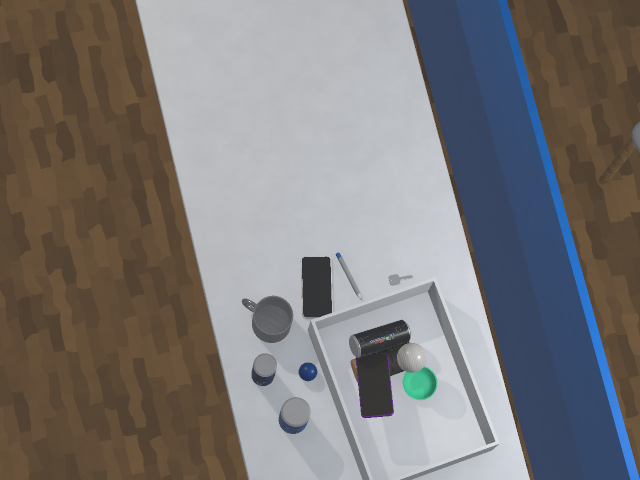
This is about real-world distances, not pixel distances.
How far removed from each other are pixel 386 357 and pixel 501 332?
951 millimetres

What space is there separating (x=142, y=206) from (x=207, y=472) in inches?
29.52

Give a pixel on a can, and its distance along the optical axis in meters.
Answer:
(379, 338), 4.517 meters

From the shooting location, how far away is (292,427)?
447.1 cm

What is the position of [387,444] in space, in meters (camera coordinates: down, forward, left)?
(0.463, 4.578, -0.153)

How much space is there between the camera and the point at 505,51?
15.332ft

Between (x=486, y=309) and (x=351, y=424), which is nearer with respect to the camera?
(x=351, y=424)

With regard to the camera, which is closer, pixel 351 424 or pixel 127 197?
pixel 351 424

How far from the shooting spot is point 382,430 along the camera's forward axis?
458.4 cm

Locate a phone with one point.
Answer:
(316, 286)

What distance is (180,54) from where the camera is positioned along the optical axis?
4.762m

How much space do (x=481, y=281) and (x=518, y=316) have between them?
38.8cm

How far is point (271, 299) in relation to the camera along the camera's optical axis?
14.984 ft

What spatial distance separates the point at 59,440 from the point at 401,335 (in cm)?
124.8

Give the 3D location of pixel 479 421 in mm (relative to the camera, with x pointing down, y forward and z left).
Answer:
(411, 4580, -361)

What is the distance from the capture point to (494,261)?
5319 millimetres

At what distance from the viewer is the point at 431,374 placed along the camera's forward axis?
4608 millimetres

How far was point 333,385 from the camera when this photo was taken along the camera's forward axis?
4505 millimetres

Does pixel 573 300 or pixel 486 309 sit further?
pixel 486 309
